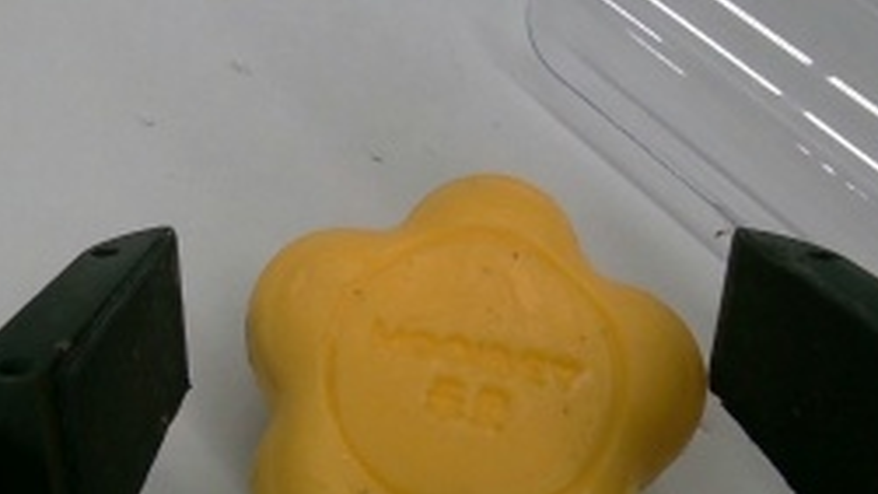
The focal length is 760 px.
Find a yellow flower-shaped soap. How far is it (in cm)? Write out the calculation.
Location: (480, 376)
Endpoints: (250, 345), (674, 454)
Apparent size = sqrt((674 - 250)^2 + (454 - 345)^2) = 438 px
True size ≈ 5.8 cm
Distance = focal length * true size / apparent size = 760 * 5.8 / 438 = 10.1 cm
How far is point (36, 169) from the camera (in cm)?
15.1
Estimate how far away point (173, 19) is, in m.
0.17
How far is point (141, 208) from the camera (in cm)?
14.7
